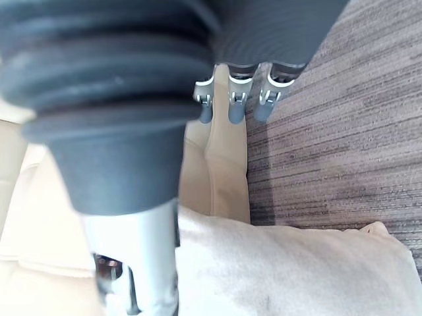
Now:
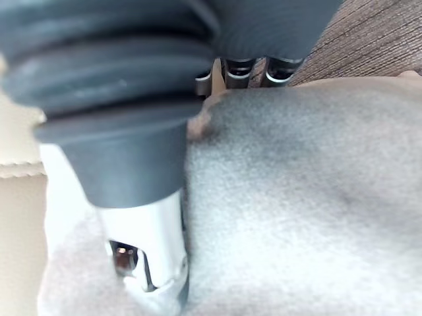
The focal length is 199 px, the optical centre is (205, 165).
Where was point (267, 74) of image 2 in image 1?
on the gripper
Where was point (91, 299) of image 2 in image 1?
out of view
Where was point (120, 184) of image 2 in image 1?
moved
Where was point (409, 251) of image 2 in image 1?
out of view
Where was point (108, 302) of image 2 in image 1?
out of view
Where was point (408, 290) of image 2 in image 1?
out of view
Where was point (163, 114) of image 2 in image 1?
on the gripper
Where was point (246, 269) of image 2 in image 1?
out of view
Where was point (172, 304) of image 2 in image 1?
out of view
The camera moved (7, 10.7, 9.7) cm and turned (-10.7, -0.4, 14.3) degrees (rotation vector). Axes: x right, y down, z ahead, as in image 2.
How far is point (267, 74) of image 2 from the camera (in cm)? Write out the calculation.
Same point in image 1: it moves with the camera, so can't triangulate
Depth by eye ≈ 11.1 cm
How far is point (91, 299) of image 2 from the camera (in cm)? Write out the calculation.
Same point in image 1: out of view, so can't triangulate
Depth by eye ≈ 7.8 cm
